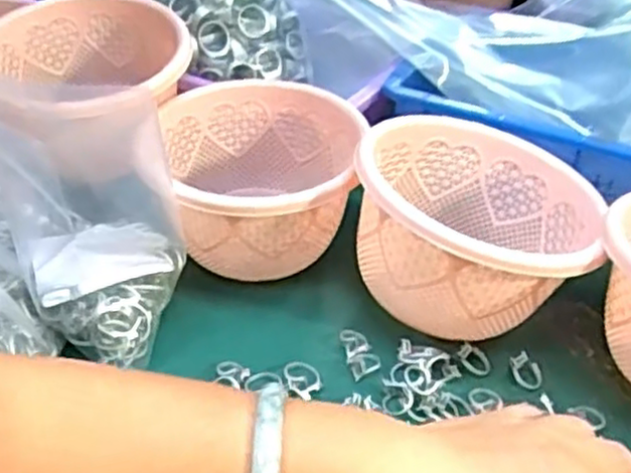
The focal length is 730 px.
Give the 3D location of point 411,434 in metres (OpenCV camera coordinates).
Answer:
(0.038, 0.079, 0.291)

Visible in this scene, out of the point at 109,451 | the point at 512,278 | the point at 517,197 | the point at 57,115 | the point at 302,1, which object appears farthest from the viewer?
the point at 302,1

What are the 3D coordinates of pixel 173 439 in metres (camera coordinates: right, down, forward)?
(-0.052, 0.074, 0.258)

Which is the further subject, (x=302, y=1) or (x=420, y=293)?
(x=302, y=1)

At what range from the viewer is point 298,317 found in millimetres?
469

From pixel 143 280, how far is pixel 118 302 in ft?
0.066

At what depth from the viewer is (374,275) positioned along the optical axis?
43.4 centimetres

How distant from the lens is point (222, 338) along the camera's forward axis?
17.73 inches

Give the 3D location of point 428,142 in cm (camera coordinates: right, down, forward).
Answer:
(7.3, -6.1, 48.8)

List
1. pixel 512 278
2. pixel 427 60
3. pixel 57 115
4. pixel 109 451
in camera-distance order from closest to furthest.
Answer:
pixel 109 451 < pixel 512 278 < pixel 57 115 < pixel 427 60

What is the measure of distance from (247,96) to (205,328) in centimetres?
17.6

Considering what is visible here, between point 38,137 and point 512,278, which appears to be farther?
point 38,137

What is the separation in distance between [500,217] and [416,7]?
0.810 feet

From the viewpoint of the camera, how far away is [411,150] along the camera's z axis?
0.487m

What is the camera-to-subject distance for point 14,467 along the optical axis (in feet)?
0.789

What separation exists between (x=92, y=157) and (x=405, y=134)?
208 mm

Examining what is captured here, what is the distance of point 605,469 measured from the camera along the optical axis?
0.313 metres

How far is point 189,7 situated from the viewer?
22.34 inches

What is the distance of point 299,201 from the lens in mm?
421

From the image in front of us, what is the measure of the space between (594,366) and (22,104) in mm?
384

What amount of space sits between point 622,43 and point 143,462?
1.710 feet

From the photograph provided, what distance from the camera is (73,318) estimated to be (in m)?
0.410

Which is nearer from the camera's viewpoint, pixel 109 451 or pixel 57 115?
pixel 109 451
